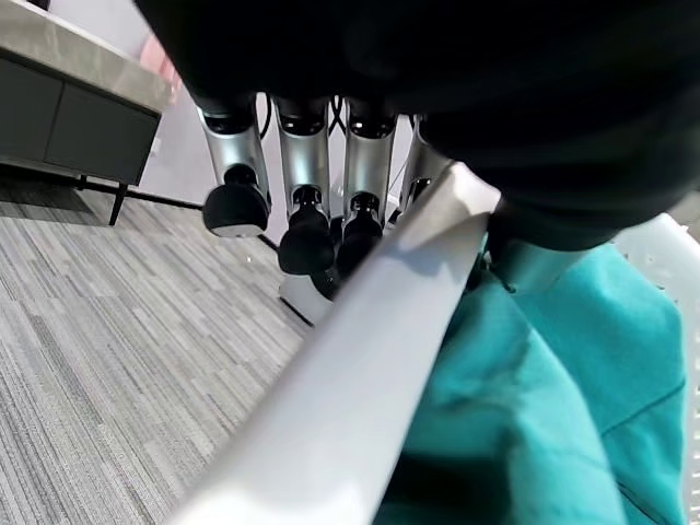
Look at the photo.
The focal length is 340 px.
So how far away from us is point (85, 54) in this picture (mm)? about 1321 millimeters
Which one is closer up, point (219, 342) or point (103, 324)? point (103, 324)
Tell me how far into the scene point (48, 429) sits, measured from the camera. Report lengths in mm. about 691 millimeters
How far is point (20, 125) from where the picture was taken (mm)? about 1267 millimeters
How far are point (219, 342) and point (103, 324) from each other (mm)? about 315 millimeters
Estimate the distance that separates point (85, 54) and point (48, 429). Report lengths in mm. about 1408 millimeters
